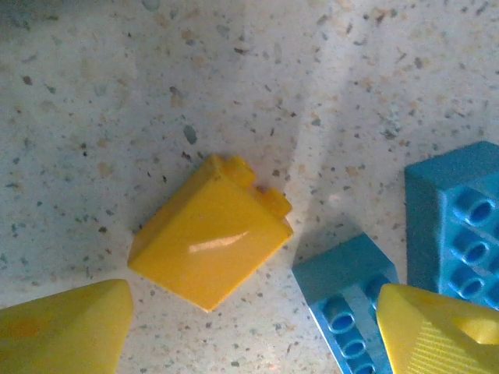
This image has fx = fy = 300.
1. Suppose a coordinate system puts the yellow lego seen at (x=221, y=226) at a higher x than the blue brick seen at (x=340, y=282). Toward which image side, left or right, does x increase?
Left.
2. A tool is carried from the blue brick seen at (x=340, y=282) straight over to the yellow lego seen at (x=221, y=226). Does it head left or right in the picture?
Left.
